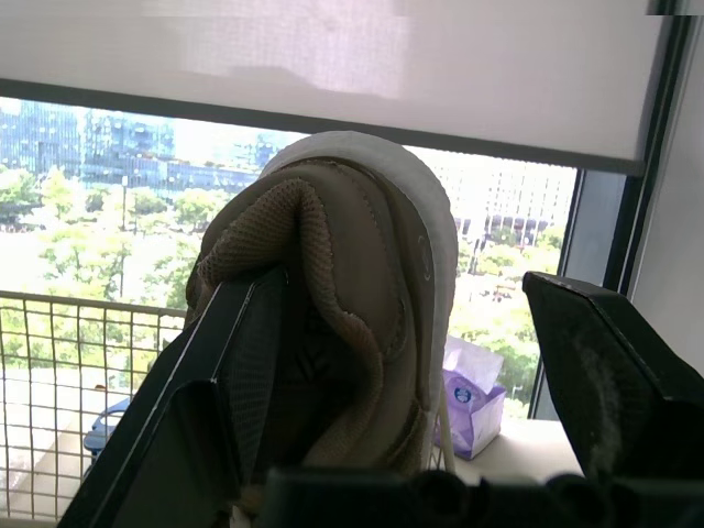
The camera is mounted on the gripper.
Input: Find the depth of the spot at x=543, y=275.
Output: 9.8 centimetres or so.
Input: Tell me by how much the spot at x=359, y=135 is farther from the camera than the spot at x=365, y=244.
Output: Roughly 3.6 centimetres.
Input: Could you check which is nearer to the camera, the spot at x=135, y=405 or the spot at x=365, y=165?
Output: The spot at x=135, y=405 is in front.
